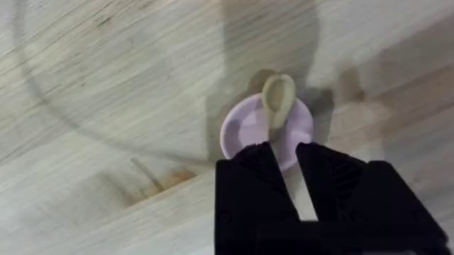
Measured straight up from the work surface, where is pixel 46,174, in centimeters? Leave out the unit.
0.0
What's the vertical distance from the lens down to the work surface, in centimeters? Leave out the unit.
19.7
